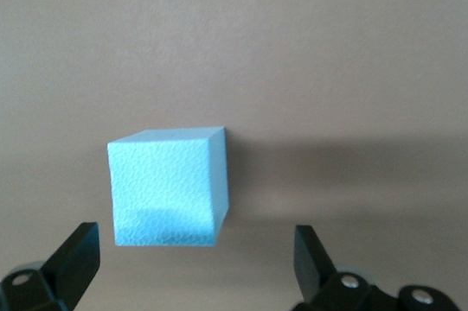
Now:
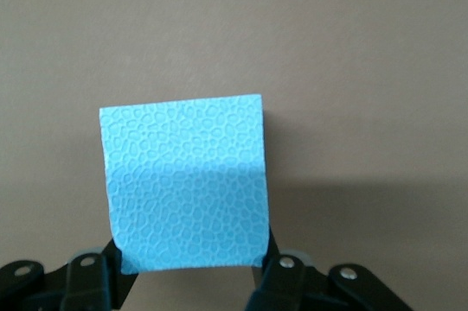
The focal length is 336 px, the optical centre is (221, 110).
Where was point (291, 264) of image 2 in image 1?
on the gripper
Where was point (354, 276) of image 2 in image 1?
on the gripper
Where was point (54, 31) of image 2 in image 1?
[62, 31]
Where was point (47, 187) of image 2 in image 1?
[69, 159]
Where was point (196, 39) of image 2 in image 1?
[181, 32]
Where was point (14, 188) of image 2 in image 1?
[43, 162]
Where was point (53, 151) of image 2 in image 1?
[71, 131]
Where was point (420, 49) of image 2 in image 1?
[369, 32]
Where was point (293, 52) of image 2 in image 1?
[262, 39]
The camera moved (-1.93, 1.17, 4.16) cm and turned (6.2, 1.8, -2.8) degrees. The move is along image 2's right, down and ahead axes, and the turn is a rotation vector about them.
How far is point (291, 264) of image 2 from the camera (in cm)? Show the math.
Match in image 1: it moves with the camera, so can't triangulate
Estimated depth ≈ 11.4 cm
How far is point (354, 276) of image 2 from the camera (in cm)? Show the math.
Match in image 1: it moves with the camera, so can't triangulate
Estimated depth ≈ 10.5 cm
